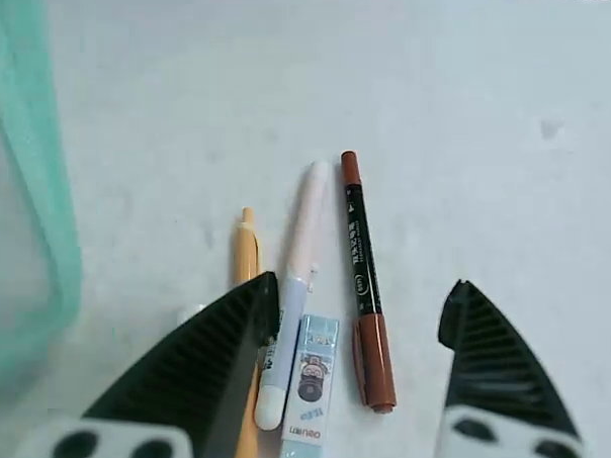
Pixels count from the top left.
Operator: Looking at this photo, is point (363, 12) farther from the camera than point (192, 100)?
[A] No
[B] Yes
Robot: B
Operator: which one closer to camera, point (56, 84) or point (604, 253)?
[A] point (604, 253)
[B] point (56, 84)
Robot: A
Operator: i need the depth for point (570, 123)
[A] 221.5 centimetres
[B] 116.7 centimetres
[C] 32.4 centimetres
[D] 61.5 centimetres
Robot: C
Operator: Could you tell me how far apart point (56, 84) and point (604, 253) really are?
[A] 120.9 centimetres
[B] 65.2 centimetres
[C] 35.2 centimetres
[D] 224.1 centimetres
Robot: C
Operator: How far apart are point (482, 278) and point (570, 123) in real space, point to point?
[A] 16.2 centimetres
[B] 8.5 centimetres
Robot: A
Operator: Compute the depth of point (488, 199) in camera coordinates.
[A] 3.3 centimetres
[B] 27.5 centimetres
[C] 13.6 centimetres
[D] 6.8 centimetres
Robot: B
Operator: Give me the depth of point (482, 278).
[A] 44.8 centimetres
[B] 24.1 centimetres
Robot: B
